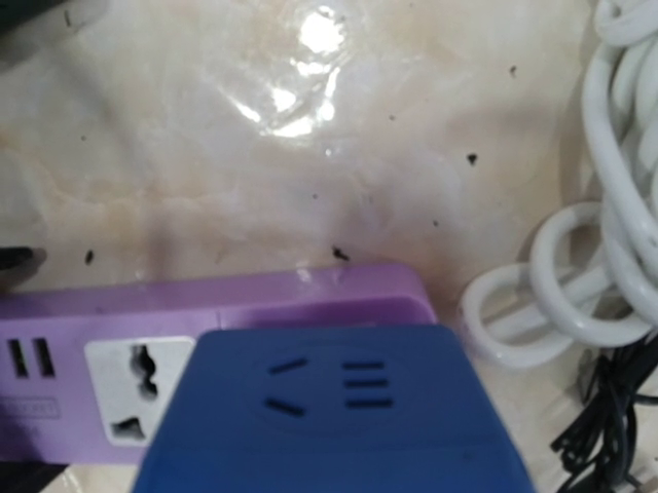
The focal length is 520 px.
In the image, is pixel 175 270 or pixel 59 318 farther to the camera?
pixel 175 270

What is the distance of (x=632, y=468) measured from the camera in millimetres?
170

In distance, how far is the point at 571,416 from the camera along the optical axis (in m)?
0.168

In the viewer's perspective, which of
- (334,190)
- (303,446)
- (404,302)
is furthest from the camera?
(334,190)

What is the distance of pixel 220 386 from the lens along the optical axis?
3.54 inches

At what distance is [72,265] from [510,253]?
0.471 feet

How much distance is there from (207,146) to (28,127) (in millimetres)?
64

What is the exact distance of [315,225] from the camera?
160 millimetres

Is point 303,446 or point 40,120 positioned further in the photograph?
point 40,120

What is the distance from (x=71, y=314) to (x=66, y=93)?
7.2 centimetres

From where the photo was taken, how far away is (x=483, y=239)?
15.8cm

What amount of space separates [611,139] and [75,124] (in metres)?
0.158

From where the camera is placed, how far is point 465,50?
0.148 metres

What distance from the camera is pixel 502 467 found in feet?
0.224

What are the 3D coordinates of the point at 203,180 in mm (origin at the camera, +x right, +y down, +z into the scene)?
(-37, -21, 159)

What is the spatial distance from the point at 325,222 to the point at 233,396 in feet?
0.268

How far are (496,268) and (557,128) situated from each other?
47 mm

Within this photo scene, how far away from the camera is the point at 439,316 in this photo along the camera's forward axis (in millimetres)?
164

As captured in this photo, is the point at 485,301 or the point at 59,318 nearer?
the point at 59,318

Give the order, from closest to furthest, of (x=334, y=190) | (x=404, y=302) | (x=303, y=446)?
(x=303, y=446)
(x=404, y=302)
(x=334, y=190)

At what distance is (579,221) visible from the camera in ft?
0.487

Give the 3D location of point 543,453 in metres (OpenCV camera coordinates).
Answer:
(0.078, 0.073, 0.171)

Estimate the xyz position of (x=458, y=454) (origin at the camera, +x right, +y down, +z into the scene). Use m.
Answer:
(0.019, 0.030, 0.071)
